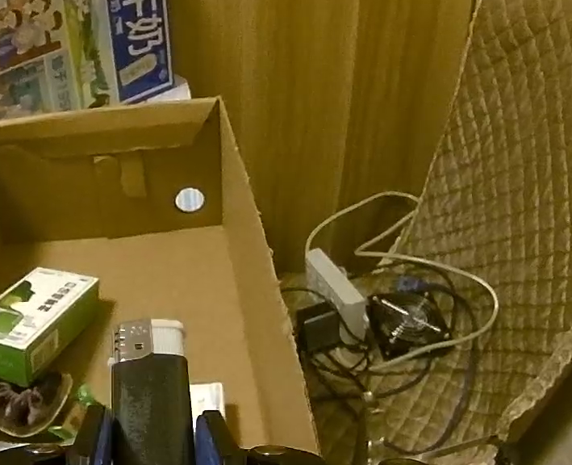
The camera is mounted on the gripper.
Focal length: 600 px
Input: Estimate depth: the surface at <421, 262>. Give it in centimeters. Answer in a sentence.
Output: It's about 92.8 centimetres away.
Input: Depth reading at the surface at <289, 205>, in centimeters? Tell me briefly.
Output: Close to 102.0 centimetres.
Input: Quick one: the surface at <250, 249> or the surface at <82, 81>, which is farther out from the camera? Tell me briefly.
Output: The surface at <82, 81>.
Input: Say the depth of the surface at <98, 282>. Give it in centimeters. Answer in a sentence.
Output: The surface at <98, 282> sits about 44.8 centimetres away.
